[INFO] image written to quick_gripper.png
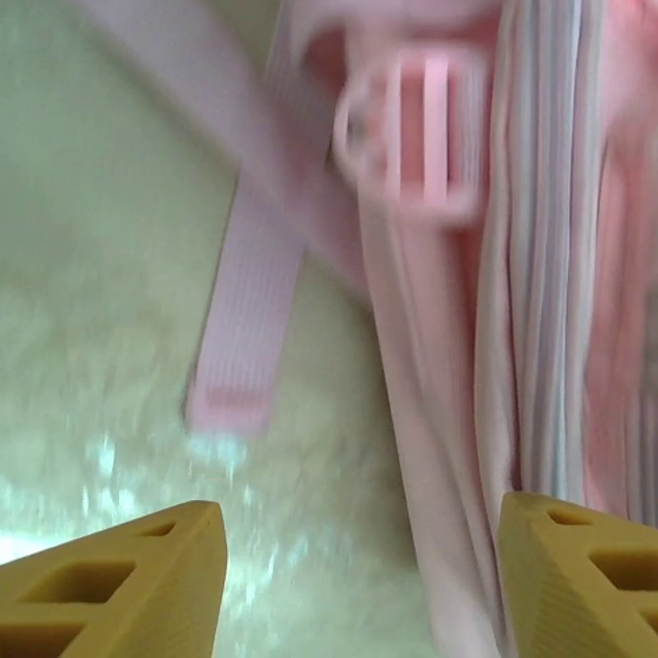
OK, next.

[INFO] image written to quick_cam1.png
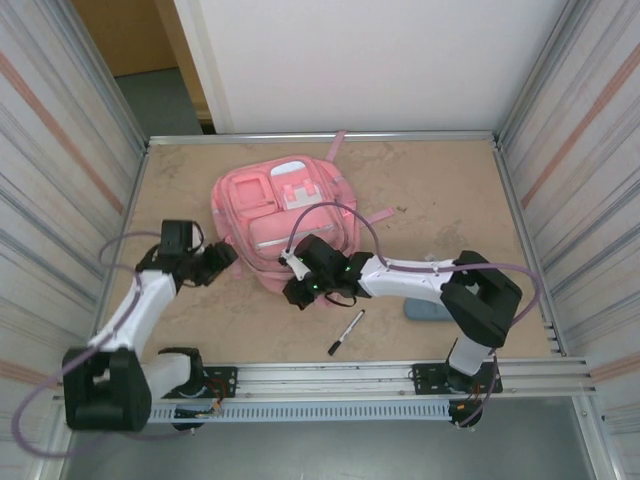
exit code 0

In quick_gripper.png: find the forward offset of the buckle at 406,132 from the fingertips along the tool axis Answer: 2.2 inches
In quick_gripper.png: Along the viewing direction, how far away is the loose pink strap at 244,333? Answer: 6.4 inches
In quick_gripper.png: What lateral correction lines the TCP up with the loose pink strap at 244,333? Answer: Left: 1.3 inches
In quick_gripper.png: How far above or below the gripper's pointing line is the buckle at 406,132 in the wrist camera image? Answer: Up: 2.3 inches
